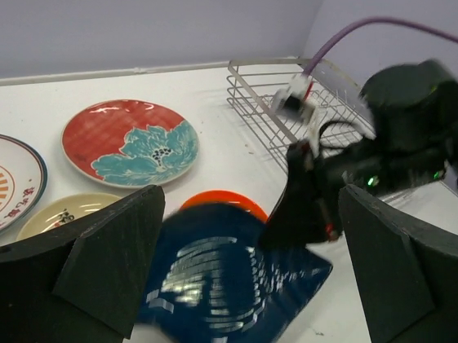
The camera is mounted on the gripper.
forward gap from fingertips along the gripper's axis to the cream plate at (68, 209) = 0.129 meters
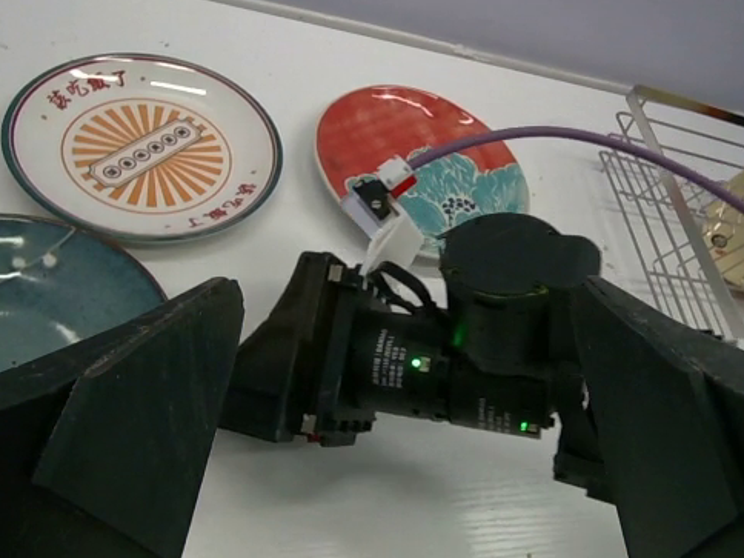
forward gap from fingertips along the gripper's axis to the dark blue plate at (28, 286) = 0.127 meters
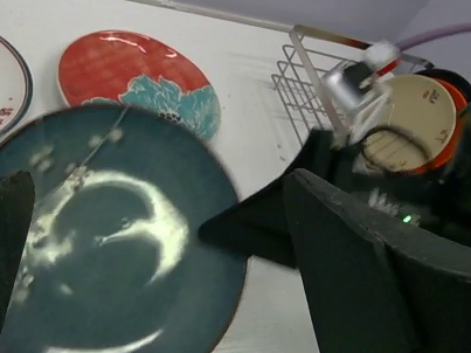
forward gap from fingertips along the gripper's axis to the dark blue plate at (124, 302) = 0.027 meters
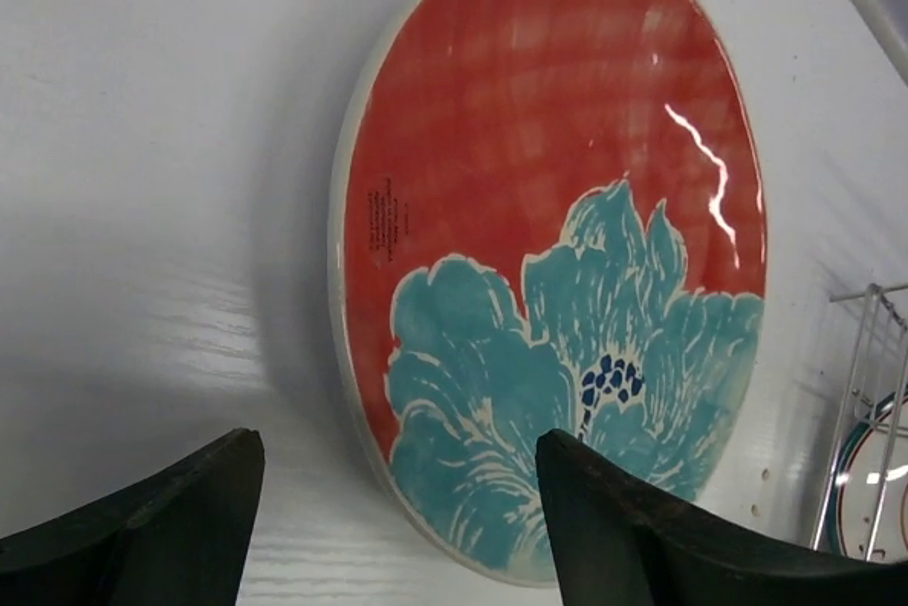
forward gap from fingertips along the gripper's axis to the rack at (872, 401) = 0.143 meters
